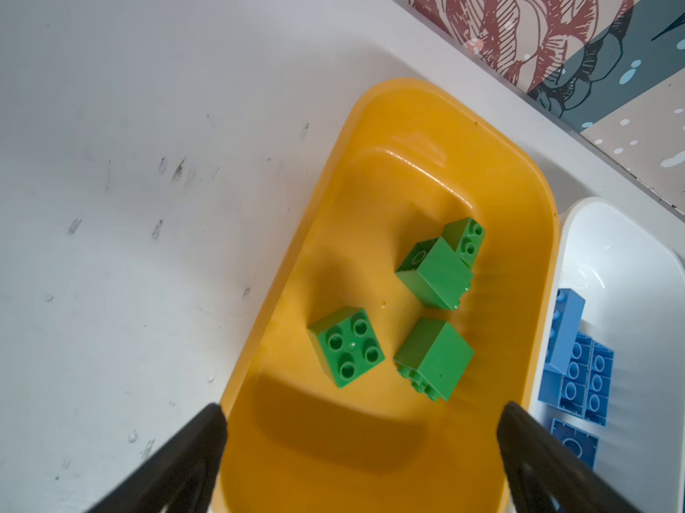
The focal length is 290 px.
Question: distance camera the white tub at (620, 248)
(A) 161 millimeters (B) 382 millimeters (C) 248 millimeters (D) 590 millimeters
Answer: (C)

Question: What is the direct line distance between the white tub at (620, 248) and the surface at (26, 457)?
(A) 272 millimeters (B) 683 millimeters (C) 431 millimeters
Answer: (C)

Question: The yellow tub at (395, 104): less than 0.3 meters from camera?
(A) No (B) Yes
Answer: (B)

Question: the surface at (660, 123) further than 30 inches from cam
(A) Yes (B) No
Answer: (B)

